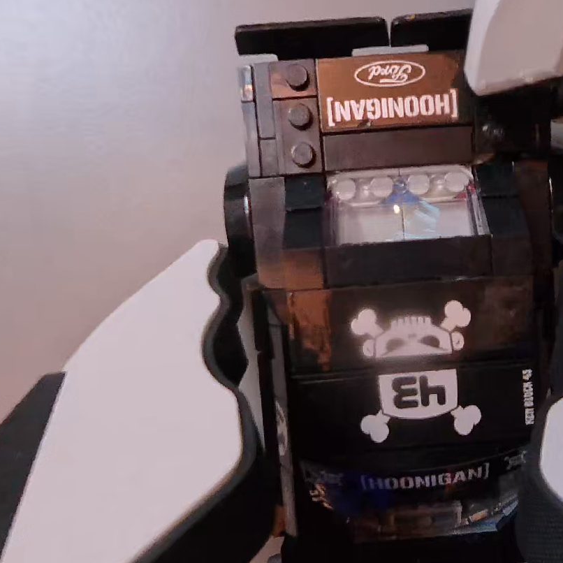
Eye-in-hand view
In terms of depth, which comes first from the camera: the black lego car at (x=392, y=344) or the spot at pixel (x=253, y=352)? Of the black lego car at (x=392, y=344) and the spot at pixel (x=253, y=352), the one in front from the camera's view is the black lego car at (x=392, y=344).
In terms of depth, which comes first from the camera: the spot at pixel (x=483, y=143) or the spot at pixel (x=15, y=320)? Of the spot at pixel (x=483, y=143) and the spot at pixel (x=15, y=320), the one in front from the camera's view is the spot at pixel (x=483, y=143).
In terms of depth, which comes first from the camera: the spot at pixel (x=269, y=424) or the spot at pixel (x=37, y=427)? Of the spot at pixel (x=269, y=424) and the spot at pixel (x=37, y=427), the one in front from the camera's view is the spot at pixel (x=37, y=427).
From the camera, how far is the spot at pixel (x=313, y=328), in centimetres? Along the camera's viewing axis, the spot at pixel (x=313, y=328) is 11.1 cm out.
